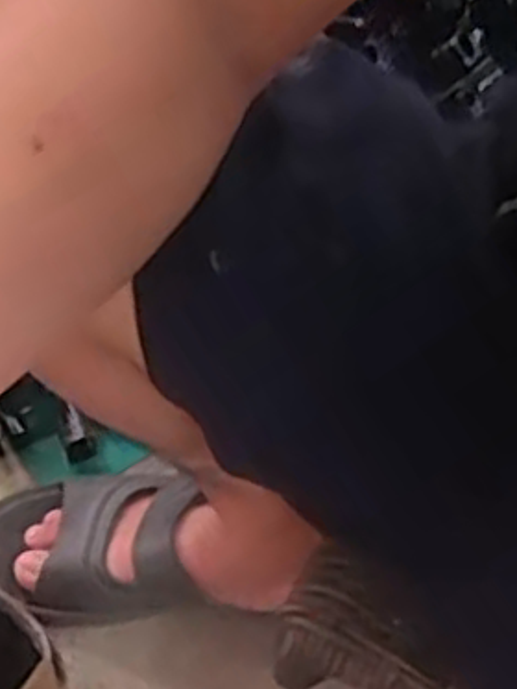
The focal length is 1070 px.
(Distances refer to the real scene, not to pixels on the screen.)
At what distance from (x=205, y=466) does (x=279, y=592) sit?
13.0cm

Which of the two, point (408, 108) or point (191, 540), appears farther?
point (191, 540)

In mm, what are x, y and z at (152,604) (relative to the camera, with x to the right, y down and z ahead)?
(-72, 178, 718)

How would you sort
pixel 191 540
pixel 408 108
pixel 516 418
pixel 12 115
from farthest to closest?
1. pixel 191 540
2. pixel 408 108
3. pixel 516 418
4. pixel 12 115

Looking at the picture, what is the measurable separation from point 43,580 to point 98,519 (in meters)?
0.058

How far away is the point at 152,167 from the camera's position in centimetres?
37.8

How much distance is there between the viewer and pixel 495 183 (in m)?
0.497

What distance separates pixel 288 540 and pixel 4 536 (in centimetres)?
24.1

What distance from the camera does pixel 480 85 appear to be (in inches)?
39.12

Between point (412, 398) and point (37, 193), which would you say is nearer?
point (37, 193)

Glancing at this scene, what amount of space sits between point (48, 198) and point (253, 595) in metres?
0.405

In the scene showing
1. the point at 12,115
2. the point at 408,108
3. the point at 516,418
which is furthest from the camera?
the point at 408,108

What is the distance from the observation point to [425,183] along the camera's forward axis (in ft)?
1.602

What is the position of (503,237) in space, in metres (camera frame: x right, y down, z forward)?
(0.104, -0.045, 0.475)

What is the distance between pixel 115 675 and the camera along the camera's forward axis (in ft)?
2.375

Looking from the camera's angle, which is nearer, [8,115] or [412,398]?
[8,115]

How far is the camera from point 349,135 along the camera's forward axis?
0.480 meters

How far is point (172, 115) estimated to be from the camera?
1.233ft

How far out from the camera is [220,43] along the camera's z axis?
37.8 cm

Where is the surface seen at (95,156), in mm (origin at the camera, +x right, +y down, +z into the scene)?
(-54, -62, 361)

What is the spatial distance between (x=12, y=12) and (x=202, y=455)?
284mm

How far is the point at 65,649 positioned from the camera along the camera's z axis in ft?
2.391
